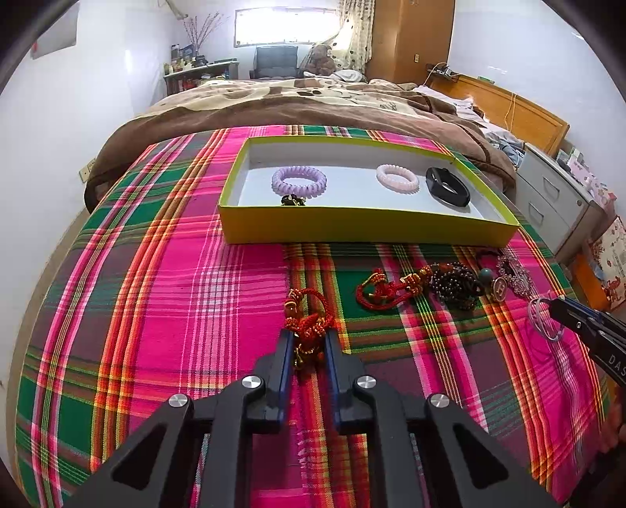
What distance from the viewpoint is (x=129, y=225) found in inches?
7.25

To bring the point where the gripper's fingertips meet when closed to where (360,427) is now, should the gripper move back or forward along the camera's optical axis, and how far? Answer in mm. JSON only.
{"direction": "back", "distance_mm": 66}

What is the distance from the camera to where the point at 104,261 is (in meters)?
0.153

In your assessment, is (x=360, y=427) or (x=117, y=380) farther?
(x=117, y=380)

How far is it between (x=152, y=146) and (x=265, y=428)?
18.80 inches

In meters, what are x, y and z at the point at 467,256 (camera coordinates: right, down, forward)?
(0.141, -0.015, 0.183)

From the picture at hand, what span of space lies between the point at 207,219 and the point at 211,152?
162mm

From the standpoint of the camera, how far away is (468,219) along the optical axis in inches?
6.38

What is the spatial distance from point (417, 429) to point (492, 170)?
40.58 inches

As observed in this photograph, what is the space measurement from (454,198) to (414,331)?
17.6 centimetres

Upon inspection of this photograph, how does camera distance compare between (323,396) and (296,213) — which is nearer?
(323,396)

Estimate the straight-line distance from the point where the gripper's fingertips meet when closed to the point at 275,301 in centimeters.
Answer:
3.1

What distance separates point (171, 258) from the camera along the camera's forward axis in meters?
0.160

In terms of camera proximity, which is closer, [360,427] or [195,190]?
[360,427]

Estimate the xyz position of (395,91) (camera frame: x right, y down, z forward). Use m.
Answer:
(0.496, -1.058, 1.035)

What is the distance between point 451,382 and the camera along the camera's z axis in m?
0.114

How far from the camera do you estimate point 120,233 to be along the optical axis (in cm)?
17.6

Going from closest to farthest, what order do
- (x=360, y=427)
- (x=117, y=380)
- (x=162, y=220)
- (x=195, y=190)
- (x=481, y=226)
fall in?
(x=360, y=427) → (x=117, y=380) → (x=481, y=226) → (x=162, y=220) → (x=195, y=190)

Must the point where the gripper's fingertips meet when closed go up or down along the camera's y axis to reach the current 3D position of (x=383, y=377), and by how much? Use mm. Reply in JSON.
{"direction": "down", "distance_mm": 21}

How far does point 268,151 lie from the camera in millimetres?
252

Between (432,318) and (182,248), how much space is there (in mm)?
189

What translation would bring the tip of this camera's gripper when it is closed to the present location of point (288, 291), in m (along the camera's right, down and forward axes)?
(-0.013, -0.023, 0.019)

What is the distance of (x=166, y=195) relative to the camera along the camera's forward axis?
21.7 cm

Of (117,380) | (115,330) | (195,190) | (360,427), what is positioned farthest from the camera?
(195,190)

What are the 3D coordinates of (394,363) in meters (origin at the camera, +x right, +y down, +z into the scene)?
(0.047, 0.051, 0.123)

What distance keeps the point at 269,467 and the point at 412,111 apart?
132.0 centimetres

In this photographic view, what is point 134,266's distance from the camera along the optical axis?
6.01 inches
